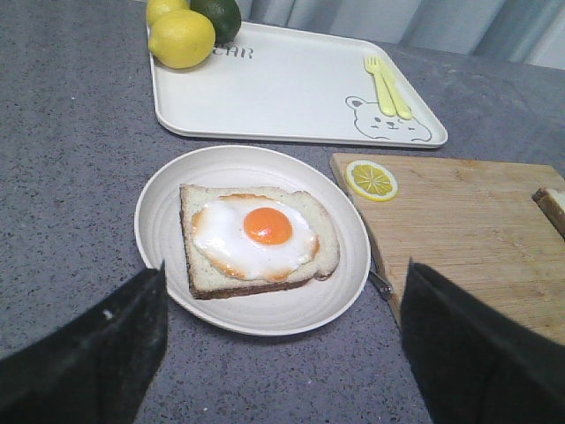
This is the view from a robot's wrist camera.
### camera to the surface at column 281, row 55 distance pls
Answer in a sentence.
It's 62.1 cm away.

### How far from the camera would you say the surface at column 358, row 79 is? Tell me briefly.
Maybe 63.1 cm.

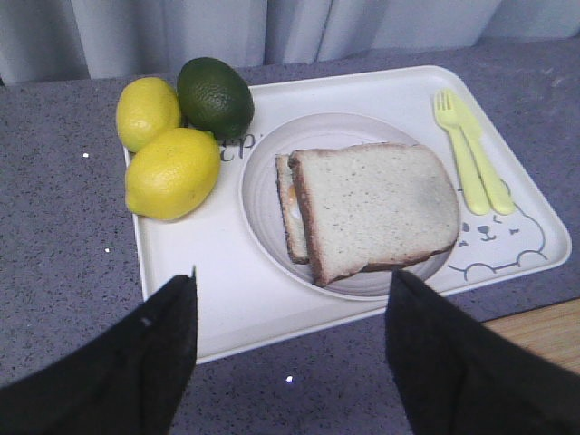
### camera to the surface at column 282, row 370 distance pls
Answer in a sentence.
It's 32.0 cm away.

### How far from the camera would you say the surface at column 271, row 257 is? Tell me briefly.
Maybe 35.4 cm.

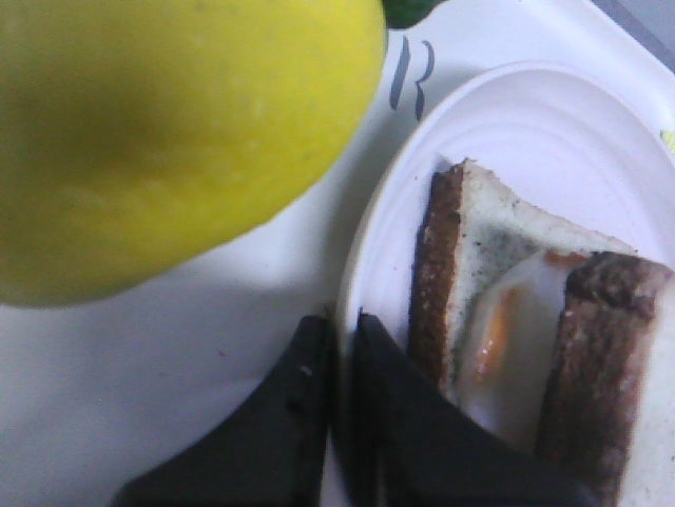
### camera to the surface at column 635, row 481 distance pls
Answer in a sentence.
It's 10.5 cm away.

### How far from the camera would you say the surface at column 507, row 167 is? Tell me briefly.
Maybe 18.6 cm.

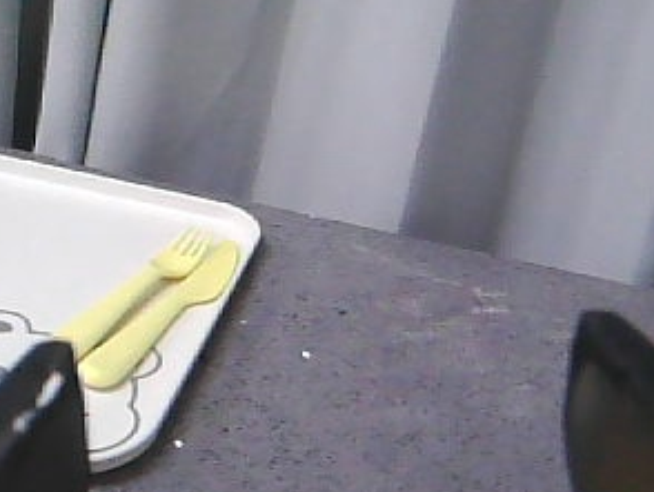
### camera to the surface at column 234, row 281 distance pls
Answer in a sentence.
It's 62.3 cm away.

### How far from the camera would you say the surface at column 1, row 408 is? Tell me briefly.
Maybe 9.8 cm.

